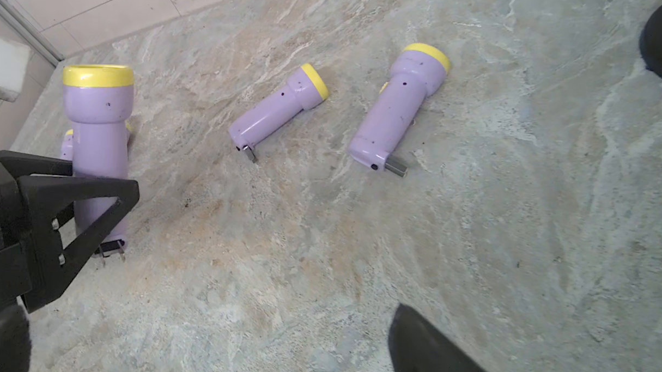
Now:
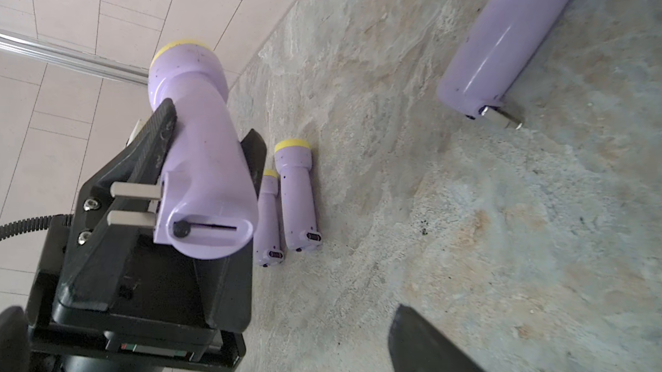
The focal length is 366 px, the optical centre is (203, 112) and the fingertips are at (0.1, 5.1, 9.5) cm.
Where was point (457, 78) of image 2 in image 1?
[241, 125]
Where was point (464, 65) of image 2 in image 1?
[246, 120]
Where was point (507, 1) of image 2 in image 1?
[276, 99]
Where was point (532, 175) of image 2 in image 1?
[251, 187]
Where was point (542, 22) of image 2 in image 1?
[284, 116]
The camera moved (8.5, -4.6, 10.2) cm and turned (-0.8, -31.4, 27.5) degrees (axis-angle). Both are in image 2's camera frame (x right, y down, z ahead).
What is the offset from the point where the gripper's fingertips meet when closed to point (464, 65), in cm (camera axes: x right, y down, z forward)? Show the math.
Same point in image 1: (246, 120)
Lens distortion: small, but non-square pixels can throw off triangulation
Estimated depth ≈ 24.8 cm
Right of the camera ≈ 17.7 cm
Down from the camera ≈ -3.0 cm
From the fingertips = (right, down, depth) - fingertips = (17.7, -3.0, 24.8) - (0.1, 5.1, 9.5) = (17.6, -8.1, 15.3) cm
Would closing now pinch that exact spot? no
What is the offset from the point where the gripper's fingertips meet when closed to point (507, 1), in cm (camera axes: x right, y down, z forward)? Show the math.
Same point in image 1: (276, 99)
Lens distortion: small, but non-square pixels can throw off triangulation
Estimated depth ≈ 22.4 cm
Right of the camera ≈ 18.6 cm
Down from the camera ≈ -6.4 cm
From the fingertips = (right, down, depth) - fingertips = (18.6, -6.4, 22.4) - (0.1, 5.1, 9.5) = (18.5, -11.5, 12.9) cm
Would closing now pinch that exact spot? no
